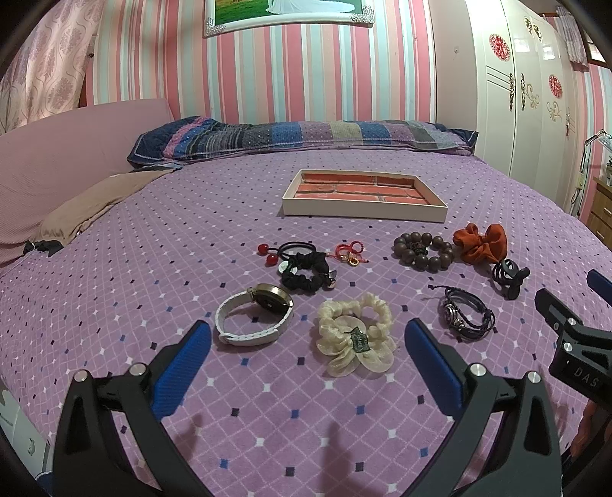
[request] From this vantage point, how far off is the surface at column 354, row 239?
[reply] 36.5 centimeters
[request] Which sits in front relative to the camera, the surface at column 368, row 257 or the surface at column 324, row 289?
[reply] the surface at column 324, row 289
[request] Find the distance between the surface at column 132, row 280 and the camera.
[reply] 28.5 centimeters
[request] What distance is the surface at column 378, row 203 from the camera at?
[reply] 41.7 centimeters
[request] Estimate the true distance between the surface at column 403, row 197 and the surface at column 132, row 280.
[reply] 59.2 centimeters
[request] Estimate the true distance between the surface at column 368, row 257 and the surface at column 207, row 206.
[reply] 41.7 centimeters
